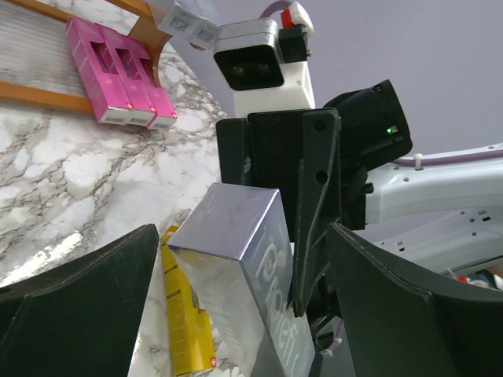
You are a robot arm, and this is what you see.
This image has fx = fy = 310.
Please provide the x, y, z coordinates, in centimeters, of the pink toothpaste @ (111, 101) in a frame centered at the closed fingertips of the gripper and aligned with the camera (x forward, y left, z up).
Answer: (23.4, 17.2, 13.2)
